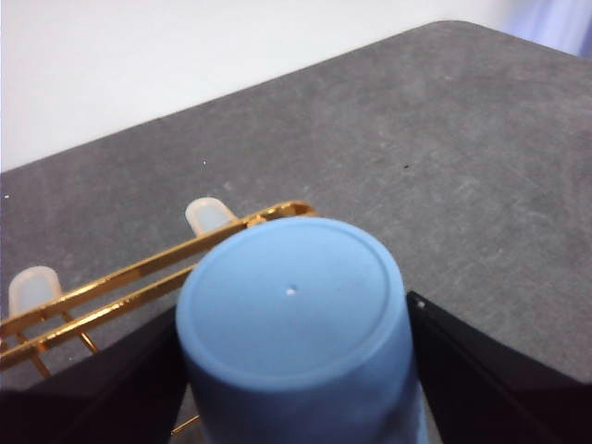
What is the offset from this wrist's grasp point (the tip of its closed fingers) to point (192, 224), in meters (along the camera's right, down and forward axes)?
(-0.048, -0.026, 0.049)

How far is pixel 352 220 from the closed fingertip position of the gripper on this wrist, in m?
0.271

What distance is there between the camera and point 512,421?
7.8 cm

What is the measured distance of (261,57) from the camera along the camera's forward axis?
597mm

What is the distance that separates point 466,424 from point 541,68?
63.2 centimetres

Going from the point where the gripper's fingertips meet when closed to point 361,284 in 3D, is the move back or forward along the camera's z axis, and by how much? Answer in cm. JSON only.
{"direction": "back", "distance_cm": 3.3}

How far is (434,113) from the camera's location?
0.526 metres

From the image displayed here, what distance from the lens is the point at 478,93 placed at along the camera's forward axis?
55.2 cm

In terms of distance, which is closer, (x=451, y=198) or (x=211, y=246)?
(x=211, y=246)

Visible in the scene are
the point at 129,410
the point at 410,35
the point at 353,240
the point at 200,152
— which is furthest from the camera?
the point at 410,35

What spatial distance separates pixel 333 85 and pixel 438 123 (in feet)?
0.553

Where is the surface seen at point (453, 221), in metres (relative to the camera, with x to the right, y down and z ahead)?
(0.139, -0.001, 0.388)

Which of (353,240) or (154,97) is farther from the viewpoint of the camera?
(154,97)

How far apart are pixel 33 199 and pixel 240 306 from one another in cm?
45.4

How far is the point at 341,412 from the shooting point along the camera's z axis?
8.8cm

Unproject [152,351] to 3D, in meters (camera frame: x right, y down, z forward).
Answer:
(-0.035, 0.030, 0.097)

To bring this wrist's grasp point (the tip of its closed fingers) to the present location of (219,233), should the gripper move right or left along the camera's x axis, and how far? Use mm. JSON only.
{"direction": "left", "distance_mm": 31}

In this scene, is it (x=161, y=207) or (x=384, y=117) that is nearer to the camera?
(x=161, y=207)

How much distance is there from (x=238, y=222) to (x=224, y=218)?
2.1 cm

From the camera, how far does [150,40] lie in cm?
50.4

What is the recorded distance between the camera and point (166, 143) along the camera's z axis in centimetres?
51.9

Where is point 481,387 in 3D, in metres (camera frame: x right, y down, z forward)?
(0.037, 0.034, 0.088)

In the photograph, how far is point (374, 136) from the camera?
499 mm

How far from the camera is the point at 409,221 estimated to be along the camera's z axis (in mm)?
392

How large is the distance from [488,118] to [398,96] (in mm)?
119

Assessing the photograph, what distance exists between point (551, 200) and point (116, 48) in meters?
0.493

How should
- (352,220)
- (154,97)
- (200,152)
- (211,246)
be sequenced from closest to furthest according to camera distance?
(211,246)
(352,220)
(200,152)
(154,97)
